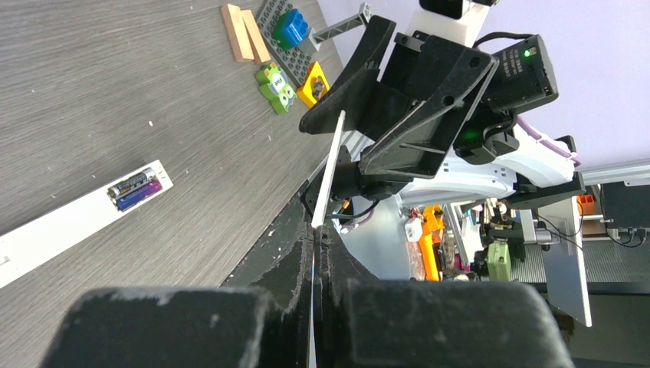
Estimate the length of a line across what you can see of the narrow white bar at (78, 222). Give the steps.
Actual size: about 2.9 cm
Edge pixels: (68, 203), (87, 237)
Size in the image = sqrt((87 - 68)^2 + (237 - 203)^2) = 39 px
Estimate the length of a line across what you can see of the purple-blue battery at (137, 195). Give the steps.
Actual size: about 4.3 cm
Edge pixels: (117, 207), (159, 183)
Size in the image = sqrt((159 - 117)^2 + (207 - 183)^2) = 48 px
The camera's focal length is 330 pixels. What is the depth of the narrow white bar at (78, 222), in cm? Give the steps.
Depth = focal length * actual size / size in the image = 330 * 2.9 / 39 = 24.5 cm
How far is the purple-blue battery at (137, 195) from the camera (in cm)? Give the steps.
Depth = focal length * actual size / size in the image = 330 * 4.3 / 48 = 29.6 cm
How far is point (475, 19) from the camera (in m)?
0.26
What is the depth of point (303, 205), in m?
0.55
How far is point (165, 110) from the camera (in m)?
0.36
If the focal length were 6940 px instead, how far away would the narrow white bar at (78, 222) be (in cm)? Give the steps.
Depth = focal length * actual size / size in the image = 6940 * 2.9 / 39 = 516.1 cm
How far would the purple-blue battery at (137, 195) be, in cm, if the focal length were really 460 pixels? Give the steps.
Depth = focal length * actual size / size in the image = 460 * 4.3 / 48 = 41.2 cm
